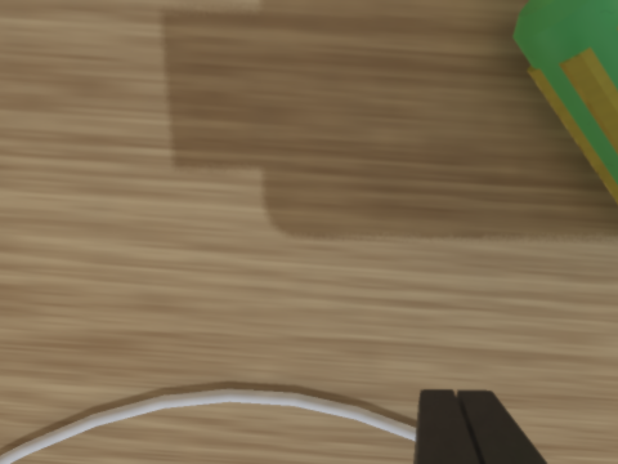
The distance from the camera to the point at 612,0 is 9 cm.
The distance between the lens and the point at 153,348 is 14 cm.
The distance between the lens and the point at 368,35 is 11 cm.
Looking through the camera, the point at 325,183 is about 13 cm away.
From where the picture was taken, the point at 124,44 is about 11 cm away.
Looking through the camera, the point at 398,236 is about 13 cm away.
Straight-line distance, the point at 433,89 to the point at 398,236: 4 cm.
